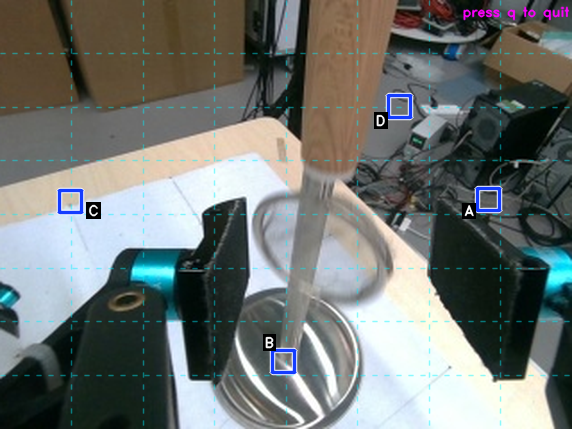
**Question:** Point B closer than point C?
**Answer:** Yes

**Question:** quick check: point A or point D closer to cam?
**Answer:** point A

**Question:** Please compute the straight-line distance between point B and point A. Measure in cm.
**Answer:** 148

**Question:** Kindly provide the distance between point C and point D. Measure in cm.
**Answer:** 187

